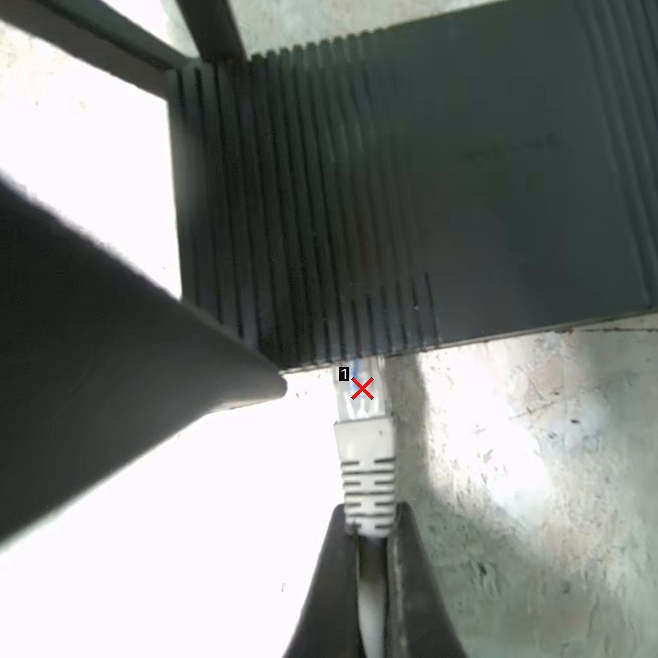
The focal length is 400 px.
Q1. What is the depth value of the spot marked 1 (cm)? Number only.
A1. 8.6

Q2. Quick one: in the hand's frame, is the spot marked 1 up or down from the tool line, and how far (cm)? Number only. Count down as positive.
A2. -3.2

